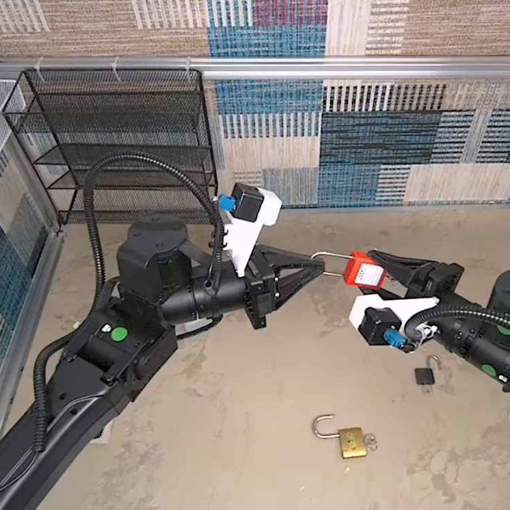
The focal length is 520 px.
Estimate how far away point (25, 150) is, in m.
1.116
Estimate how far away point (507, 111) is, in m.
1.096
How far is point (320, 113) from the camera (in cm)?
109.0
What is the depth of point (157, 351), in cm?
50.3
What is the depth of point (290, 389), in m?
0.944
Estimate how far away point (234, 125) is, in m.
1.105
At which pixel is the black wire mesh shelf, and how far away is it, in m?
(70, 119), 1.062 m
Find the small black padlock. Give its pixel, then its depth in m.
(421, 375), 0.967 m
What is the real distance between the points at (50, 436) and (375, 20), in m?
0.846
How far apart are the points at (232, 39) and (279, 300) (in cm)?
58.7
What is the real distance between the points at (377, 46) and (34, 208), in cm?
83.1
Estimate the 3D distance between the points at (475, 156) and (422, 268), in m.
0.721
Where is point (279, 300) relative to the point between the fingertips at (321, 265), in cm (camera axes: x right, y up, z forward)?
-4.9, -4.0, -2.2
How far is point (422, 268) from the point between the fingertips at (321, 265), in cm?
11.6
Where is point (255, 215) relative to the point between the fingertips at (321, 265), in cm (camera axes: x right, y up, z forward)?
-7.4, 5.3, -7.3
